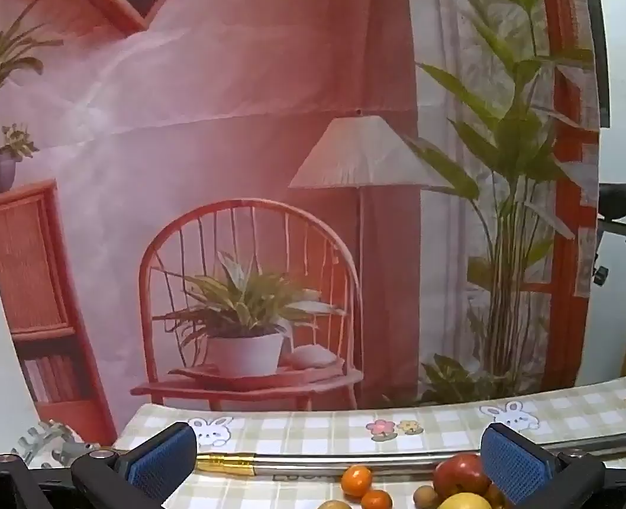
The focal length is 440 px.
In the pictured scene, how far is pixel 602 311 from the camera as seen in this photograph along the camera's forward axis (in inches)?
38.87

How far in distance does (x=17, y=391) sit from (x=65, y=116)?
0.84 meters

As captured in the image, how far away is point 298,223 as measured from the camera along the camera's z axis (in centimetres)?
73.7

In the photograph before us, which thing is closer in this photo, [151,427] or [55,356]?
[151,427]

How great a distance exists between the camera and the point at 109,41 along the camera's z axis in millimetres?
628

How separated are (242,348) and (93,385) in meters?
0.33

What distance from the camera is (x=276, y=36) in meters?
0.65

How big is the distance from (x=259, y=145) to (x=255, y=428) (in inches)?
17.20

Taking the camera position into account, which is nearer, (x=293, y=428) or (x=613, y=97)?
(x=293, y=428)

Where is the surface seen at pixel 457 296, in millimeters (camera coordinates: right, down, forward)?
(263, 72, 774)

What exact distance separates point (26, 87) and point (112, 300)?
0.44 m

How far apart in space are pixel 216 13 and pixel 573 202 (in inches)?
28.02

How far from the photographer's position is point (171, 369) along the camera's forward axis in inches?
31.23

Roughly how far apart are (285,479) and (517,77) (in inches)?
29.06

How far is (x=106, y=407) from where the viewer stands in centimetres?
79.8

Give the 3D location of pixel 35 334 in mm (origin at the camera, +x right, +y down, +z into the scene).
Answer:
(-561, 138, 750)

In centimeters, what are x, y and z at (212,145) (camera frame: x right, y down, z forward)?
(-16.3, -17.9, 69.1)

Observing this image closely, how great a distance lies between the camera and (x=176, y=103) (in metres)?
0.67

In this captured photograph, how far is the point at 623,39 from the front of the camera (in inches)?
35.70

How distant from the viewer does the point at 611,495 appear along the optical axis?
70 mm

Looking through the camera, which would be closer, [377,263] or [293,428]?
[293,428]
